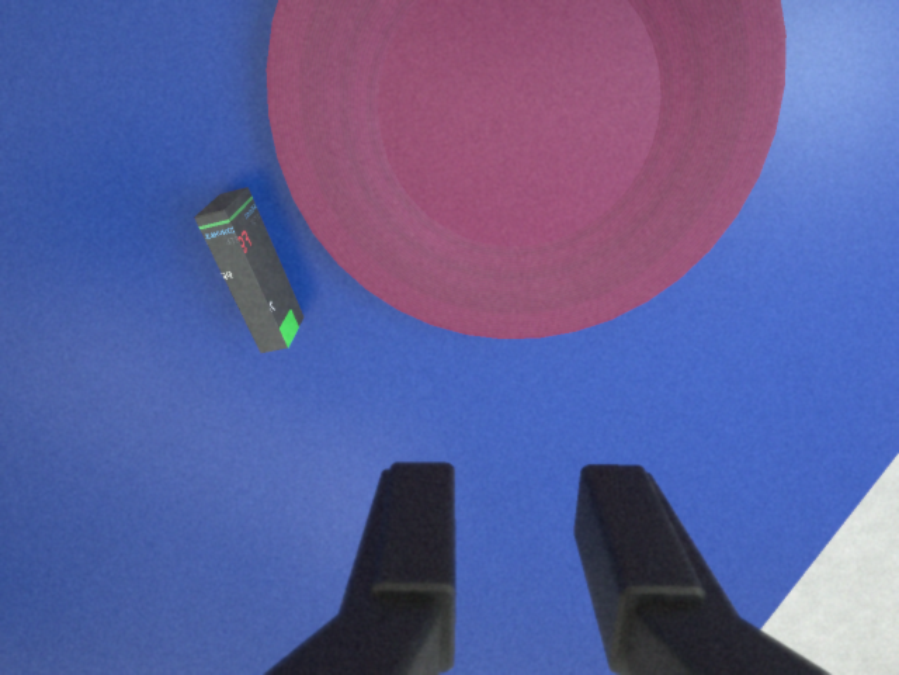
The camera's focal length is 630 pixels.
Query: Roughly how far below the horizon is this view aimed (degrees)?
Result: 58 degrees
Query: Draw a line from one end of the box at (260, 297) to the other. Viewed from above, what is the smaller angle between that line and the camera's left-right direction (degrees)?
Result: 75 degrees
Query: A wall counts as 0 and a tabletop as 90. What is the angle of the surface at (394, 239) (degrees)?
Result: 72 degrees
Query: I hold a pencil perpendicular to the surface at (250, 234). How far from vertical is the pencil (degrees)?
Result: 90 degrees
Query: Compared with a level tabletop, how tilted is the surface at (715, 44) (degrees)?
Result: 18 degrees
